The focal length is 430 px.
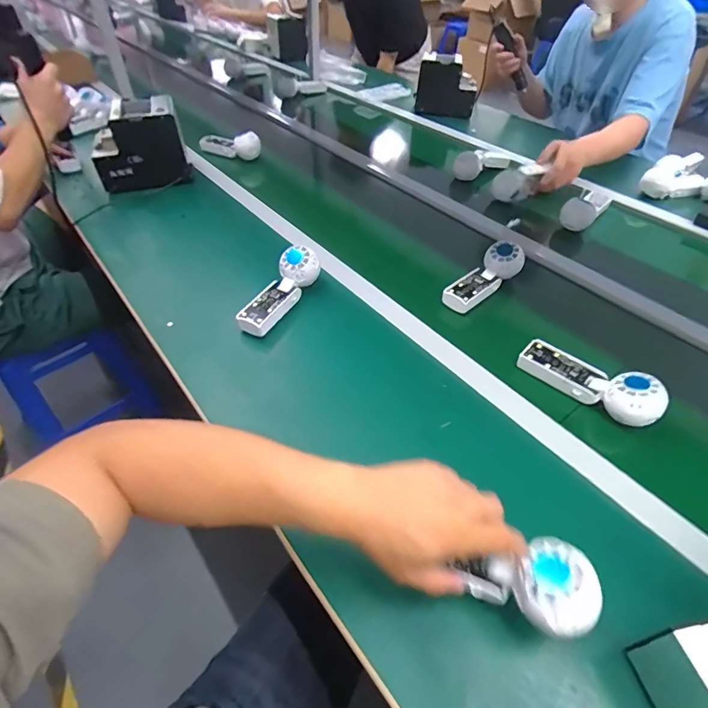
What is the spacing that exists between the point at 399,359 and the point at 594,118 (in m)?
1.171

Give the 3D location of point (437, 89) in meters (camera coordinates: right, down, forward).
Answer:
(0.258, -0.819, 1.329)

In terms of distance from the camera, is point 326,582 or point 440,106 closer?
point 326,582

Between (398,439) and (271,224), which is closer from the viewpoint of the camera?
(398,439)

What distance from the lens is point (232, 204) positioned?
101.4cm

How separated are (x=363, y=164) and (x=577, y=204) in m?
1.356

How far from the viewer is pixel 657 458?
886mm

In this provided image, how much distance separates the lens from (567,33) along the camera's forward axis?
1287 millimetres

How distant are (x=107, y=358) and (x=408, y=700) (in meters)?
1.372

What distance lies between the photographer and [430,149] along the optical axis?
4.723ft

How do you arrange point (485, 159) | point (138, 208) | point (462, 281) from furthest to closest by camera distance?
point (485, 159) > point (138, 208) > point (462, 281)

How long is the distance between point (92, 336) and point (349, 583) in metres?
1.240

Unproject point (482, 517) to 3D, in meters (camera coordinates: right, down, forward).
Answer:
(0.101, 0.128, 0.336)

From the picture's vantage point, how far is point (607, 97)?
3.986 ft

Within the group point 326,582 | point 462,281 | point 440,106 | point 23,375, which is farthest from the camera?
point 440,106

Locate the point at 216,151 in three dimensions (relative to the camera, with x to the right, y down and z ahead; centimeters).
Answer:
(-34.2, -50.4, 107.0)

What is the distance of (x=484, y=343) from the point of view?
1.116 metres

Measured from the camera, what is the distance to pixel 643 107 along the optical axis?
104.6 centimetres

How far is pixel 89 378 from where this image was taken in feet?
4.667

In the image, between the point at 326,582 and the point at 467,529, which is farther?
the point at 326,582

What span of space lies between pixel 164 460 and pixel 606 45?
155.0 centimetres

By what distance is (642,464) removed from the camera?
2.945 ft

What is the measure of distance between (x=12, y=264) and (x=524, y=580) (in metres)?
1.077
